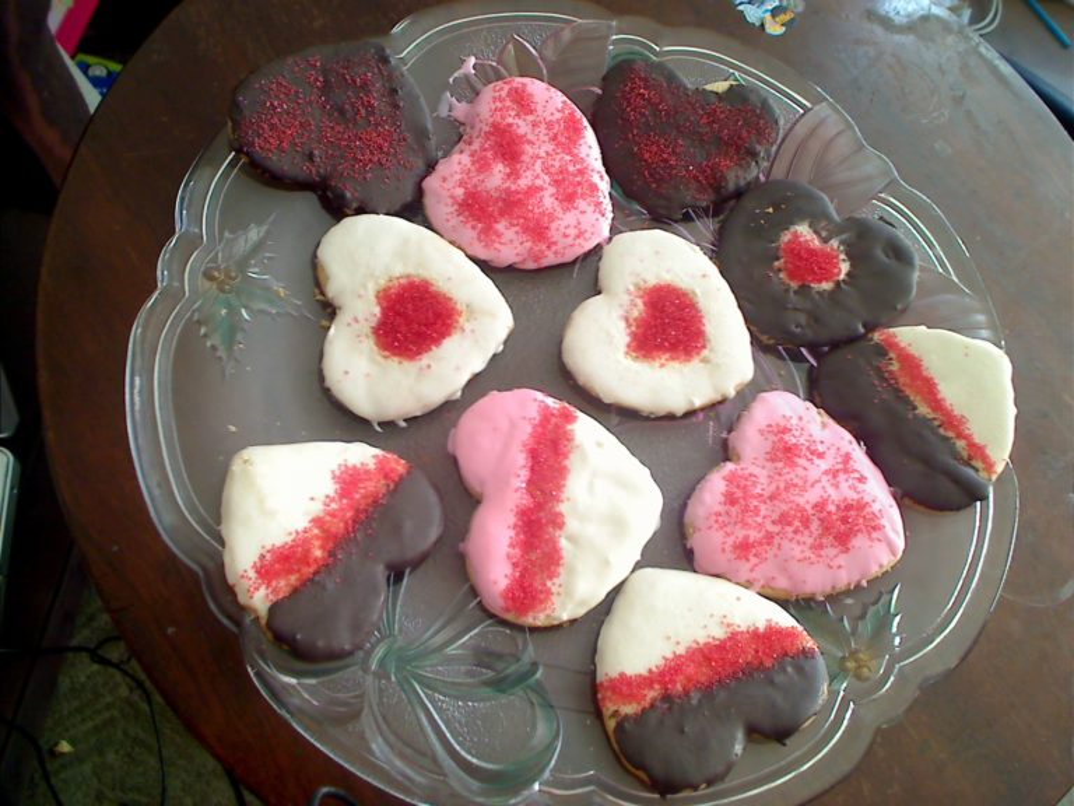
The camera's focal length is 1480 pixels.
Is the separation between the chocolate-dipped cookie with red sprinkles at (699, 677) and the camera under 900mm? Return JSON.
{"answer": true}
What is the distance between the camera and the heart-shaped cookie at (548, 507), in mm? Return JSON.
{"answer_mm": 497}
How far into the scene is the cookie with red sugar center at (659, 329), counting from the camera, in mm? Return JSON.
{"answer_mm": 527}
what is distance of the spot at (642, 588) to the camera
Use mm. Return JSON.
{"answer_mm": 497}
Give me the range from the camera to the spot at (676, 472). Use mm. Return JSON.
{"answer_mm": 523}
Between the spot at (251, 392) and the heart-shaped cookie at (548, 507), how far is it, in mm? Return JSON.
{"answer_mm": 108}
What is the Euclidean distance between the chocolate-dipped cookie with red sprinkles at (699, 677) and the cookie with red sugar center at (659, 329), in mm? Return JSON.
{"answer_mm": 124}
